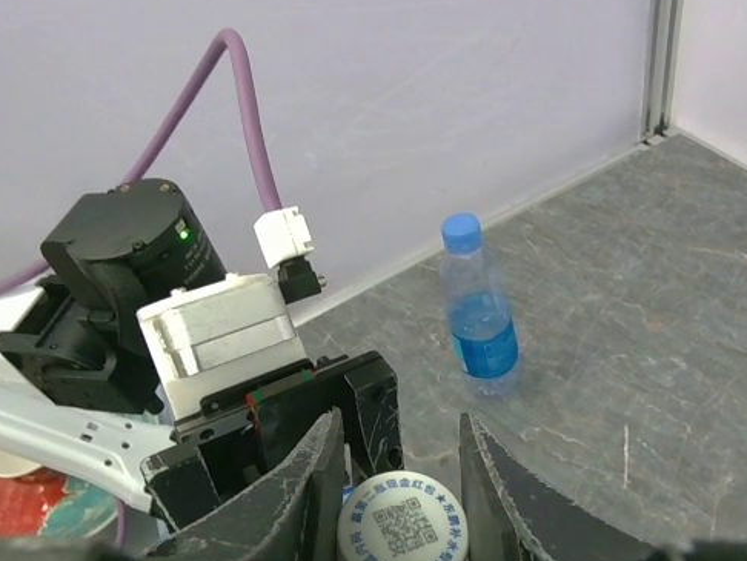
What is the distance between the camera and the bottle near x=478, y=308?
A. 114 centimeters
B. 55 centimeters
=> B
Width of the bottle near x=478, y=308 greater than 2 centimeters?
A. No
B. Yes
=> B
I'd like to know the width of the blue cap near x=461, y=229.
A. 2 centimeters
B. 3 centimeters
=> B
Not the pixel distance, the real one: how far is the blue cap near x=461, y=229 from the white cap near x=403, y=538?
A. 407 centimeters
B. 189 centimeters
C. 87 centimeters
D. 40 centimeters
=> D
